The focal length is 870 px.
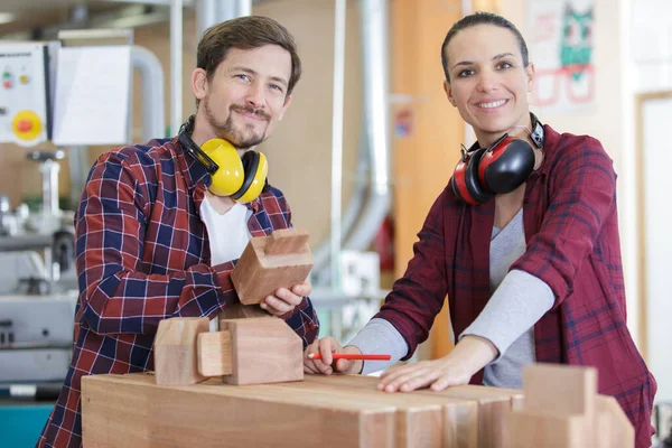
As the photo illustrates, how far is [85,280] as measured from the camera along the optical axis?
1.45m

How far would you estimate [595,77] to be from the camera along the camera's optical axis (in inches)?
210

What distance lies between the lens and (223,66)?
65.3 inches

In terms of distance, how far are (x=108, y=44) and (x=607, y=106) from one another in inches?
135

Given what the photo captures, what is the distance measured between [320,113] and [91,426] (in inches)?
219

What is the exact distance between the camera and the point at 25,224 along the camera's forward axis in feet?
11.4

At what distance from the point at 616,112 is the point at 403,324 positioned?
159 inches

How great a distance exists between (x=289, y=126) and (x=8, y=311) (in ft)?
14.6

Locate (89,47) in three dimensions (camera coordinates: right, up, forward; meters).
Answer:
(-0.81, 0.58, 2.83)

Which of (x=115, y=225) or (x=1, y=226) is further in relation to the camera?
(x=1, y=226)

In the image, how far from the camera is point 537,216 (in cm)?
150

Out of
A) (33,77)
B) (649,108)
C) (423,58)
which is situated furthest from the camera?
(423,58)

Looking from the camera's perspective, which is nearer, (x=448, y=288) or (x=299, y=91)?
(x=448, y=288)

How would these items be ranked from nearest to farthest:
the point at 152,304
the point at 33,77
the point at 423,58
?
the point at 152,304
the point at 33,77
the point at 423,58

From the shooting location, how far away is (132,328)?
1.42 m

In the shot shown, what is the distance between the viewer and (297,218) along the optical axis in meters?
6.99

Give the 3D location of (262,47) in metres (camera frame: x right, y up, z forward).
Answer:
(-0.14, 0.33, 1.64)

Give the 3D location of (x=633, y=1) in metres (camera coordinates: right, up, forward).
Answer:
(1.78, 1.33, 5.19)

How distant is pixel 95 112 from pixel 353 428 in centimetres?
207

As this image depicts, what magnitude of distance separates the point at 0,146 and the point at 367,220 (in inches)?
162

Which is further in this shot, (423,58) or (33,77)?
(423,58)

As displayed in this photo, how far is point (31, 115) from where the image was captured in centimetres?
283

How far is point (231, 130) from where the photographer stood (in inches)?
64.5
